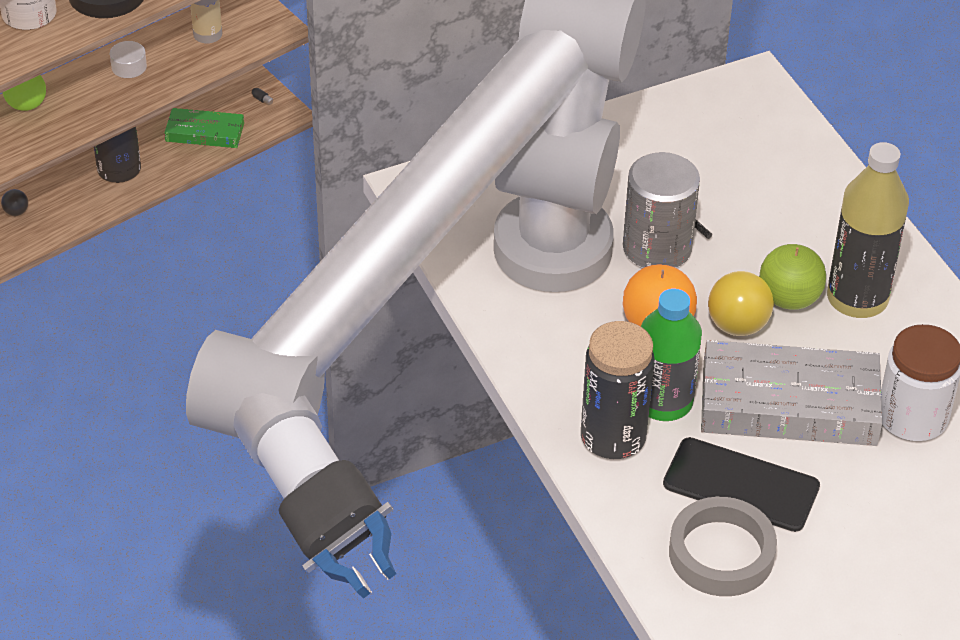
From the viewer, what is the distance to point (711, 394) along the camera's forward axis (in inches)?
92.17

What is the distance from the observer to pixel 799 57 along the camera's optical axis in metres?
3.784

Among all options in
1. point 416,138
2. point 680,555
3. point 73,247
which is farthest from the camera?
point 73,247

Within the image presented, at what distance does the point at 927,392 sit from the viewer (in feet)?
7.512

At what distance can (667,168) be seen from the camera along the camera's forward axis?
245.3 cm

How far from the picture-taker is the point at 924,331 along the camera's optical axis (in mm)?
2310

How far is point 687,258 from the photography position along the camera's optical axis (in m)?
2.509

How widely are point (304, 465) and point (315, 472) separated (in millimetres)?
12

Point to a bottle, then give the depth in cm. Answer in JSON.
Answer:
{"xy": [869, 236], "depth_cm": 237.6}

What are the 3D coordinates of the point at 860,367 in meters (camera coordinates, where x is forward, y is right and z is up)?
(2.368, 0.380, -0.047)

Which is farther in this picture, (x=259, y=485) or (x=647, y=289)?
(x=259, y=485)

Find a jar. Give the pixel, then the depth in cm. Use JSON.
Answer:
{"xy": [920, 382], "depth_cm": 228.7}

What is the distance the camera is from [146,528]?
312.3cm

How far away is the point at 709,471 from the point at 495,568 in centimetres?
82.1

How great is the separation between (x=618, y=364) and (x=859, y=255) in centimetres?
32.5

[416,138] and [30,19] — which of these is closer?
[416,138]

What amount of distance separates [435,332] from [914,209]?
90.8cm

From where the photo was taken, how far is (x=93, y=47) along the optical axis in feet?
10.681

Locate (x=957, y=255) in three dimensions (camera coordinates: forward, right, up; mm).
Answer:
(3487, 702, 95)
